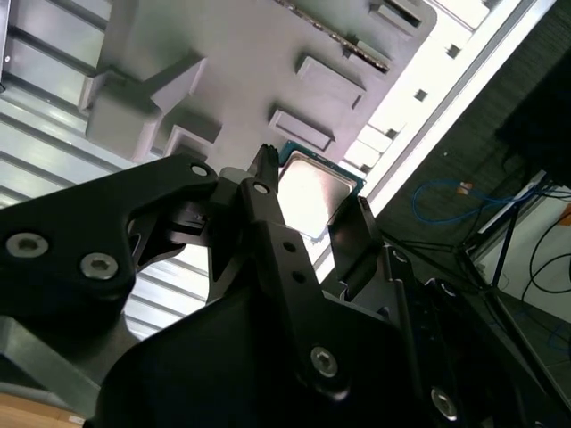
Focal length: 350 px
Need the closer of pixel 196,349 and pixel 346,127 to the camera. Pixel 196,349.
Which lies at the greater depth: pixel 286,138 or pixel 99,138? Pixel 286,138.
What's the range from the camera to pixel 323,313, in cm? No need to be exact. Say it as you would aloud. Seven centimetres.
